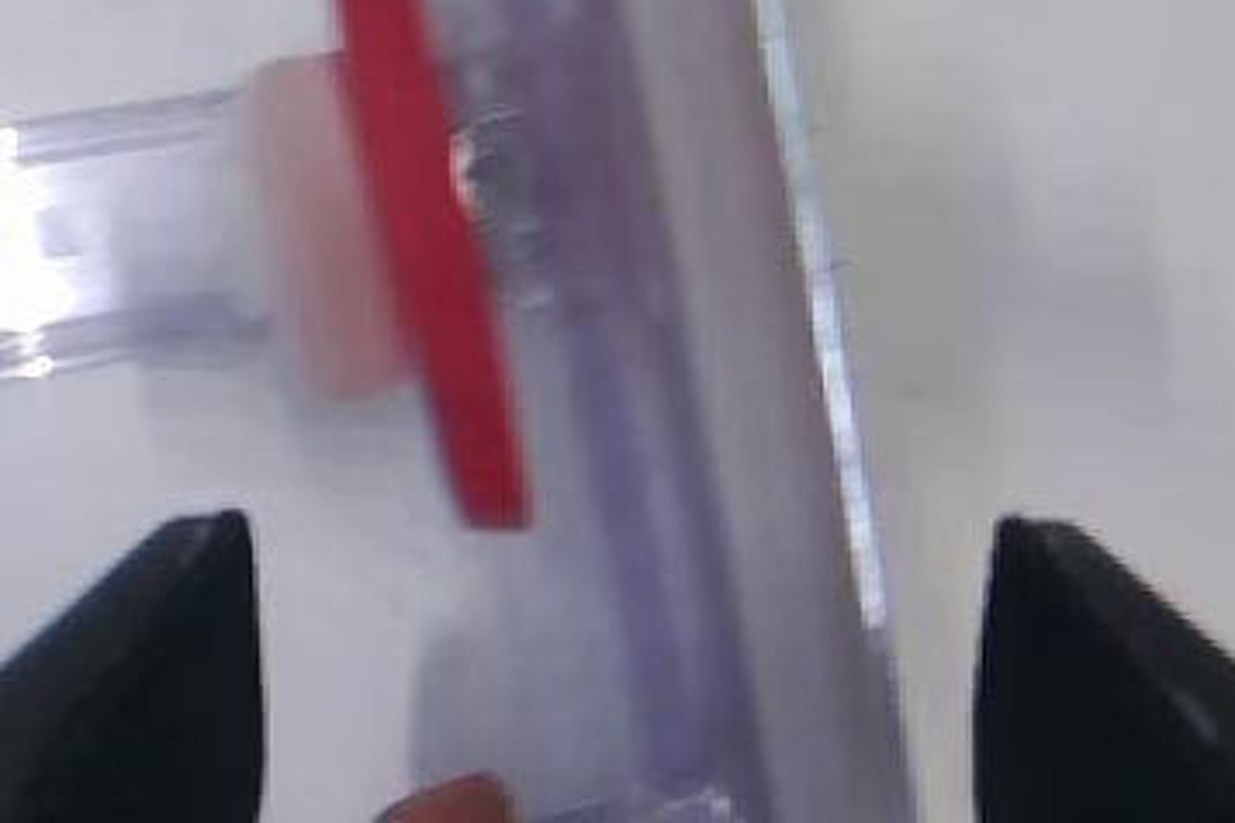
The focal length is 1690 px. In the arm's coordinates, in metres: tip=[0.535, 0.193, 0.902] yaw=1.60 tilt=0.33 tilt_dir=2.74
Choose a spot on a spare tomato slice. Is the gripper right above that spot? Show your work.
Spare tomato slice: at (416, 271)
Where the gripper would land: (549, 435)
Offset right in the image: about -0.013 m
Offset up in the image: about 0.018 m
Image right, in the arm's axes = (cos(yaw), sin(yaw)) = (cos(1.60), sin(1.60)) = (-0.029, 1.000)
Image up, in the arm's axes = (-sin(yaw), cos(yaw)) = (-1.000, -0.029)
Move = offset right * image right + offset up * image up = -0.013 * (-0.029, 1.000) + 0.018 * (-1.000, -0.029) = (-0.018, -0.014) m
Target = tip + move = (0.535, 0.193) + (-0.018, -0.014) = (0.517, 0.179) m
Length of the move = sqrt((-0.018)^2 + (-0.014)^2) = 0.023 m
Lined up (within 0.02 m)? 0.023 >= 0.02, so no
